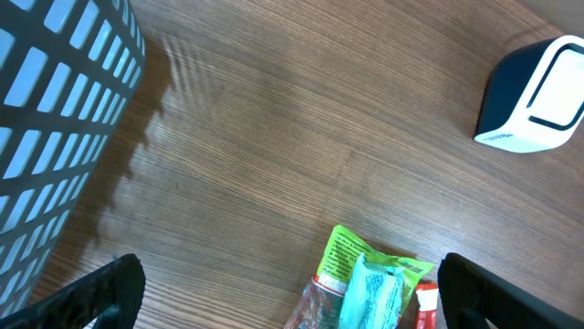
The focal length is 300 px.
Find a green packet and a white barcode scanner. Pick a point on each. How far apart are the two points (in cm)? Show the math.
Green packet: at (345, 245), depth ≈ 33.6 cm
White barcode scanner: at (532, 110), depth ≈ 32.3 cm
Gap in the image plane ≈ 25.4 cm
Depth gap = 33.6 - 32.3 = 1.3 cm
Straight-line distance = sqrt(gap in the image plane^2 + depth gap^2) = sqrt(25.4^2 + 1.3^2) = 25.4 cm
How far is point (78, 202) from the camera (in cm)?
30.2
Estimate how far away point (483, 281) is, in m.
0.074
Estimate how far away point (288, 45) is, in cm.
33.6
